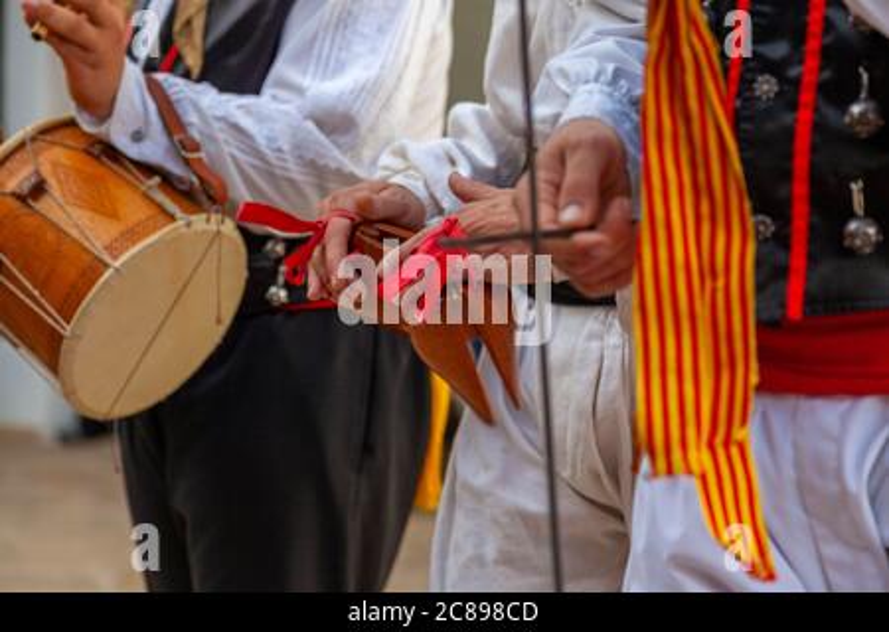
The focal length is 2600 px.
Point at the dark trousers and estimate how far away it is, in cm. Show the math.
Pixel: (283, 459)
Opposite edges: (149, 573), (413, 360)
Apparent size = √((413 − 149)² + (573 − 360)²) = 339 px
Real size ≈ 43.2 cm
Distance = focal length × real size ÷ apparent size = 2600 × 43.2 ÷ 339 = 331.3 cm
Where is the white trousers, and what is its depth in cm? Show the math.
Pixel: (516, 471)
Opposite edges: (494, 589), (613, 309)
Apparent size = √((613 − 494)² + (589 − 309)²) = 304 px
Real size ≈ 30.9 cm
Distance = focal length × real size ÷ apparent size = 2600 × 30.9 ÷ 304 = 264.3 cm
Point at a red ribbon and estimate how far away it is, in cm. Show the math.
Pixel: (291, 232)
Opposite edges: (238, 212), (319, 243)
Apparent size = √((319 − 238)² + (243 − 212)²) = 87 px
Real size ≈ 9.0 cm
Distance = focal length × real size ÷ apparent size = 2600 × 9.0 ÷ 87 = 269.0 cm
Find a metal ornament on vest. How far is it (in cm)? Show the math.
Pixel: (862, 226)
Opposite edges: (856, 182), (866, 255)
Apparent size = √((866 − 856)² + (255 − 182)²) = 74 px
Real size ≈ 6.1 cm
Distance = focal length × real size ÷ apparent size = 2600 × 6.1 ÷ 74 = 214.3 cm
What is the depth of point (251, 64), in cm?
326.6
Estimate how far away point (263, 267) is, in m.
3.28
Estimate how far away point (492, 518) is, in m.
2.69
